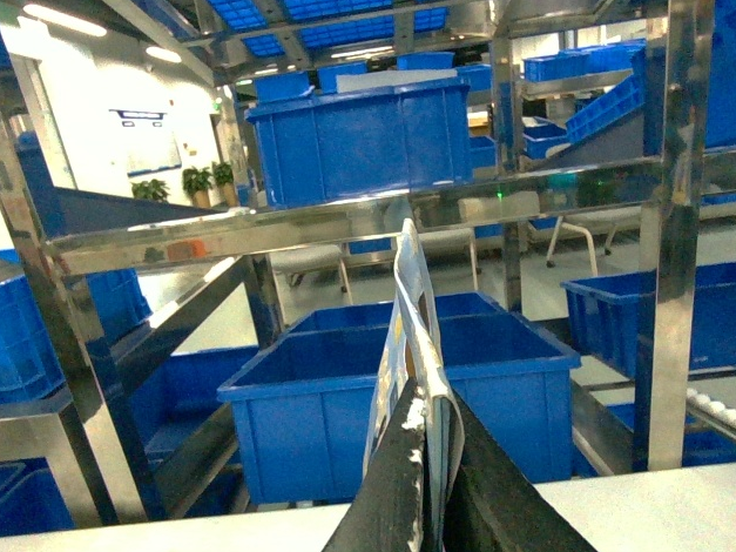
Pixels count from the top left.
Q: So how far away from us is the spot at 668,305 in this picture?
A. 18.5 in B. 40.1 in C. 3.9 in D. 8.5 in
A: A
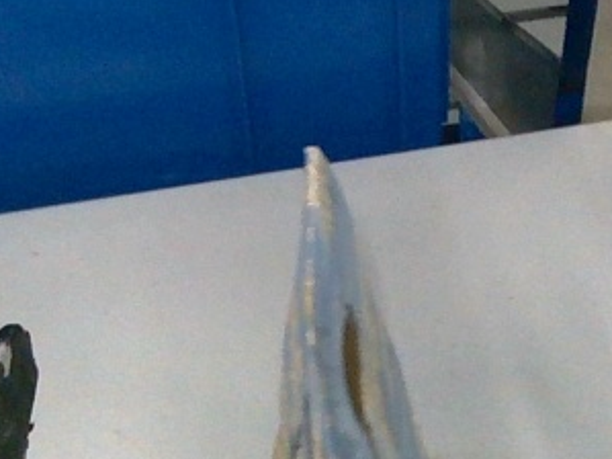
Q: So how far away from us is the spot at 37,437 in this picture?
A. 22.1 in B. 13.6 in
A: B
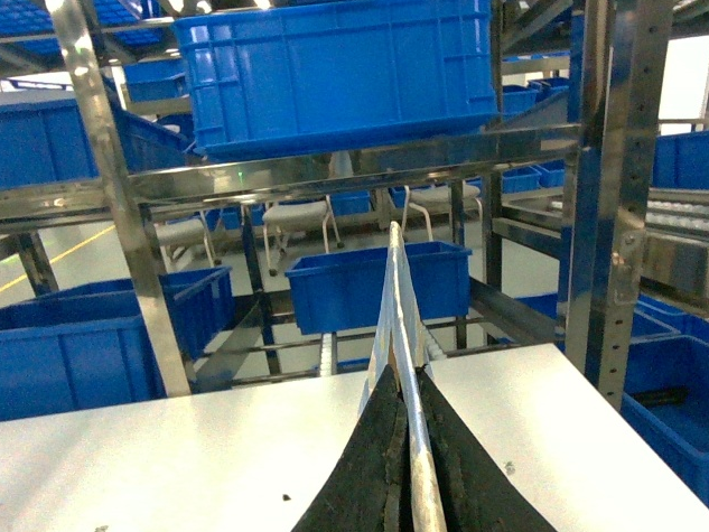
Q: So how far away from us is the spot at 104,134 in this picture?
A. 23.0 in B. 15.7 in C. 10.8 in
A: A
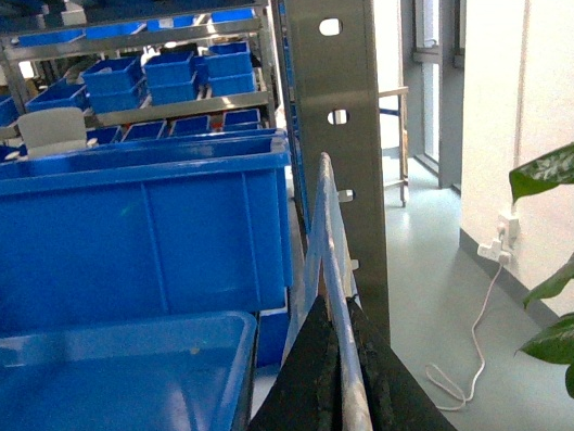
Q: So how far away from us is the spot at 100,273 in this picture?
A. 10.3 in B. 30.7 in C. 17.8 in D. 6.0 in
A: C
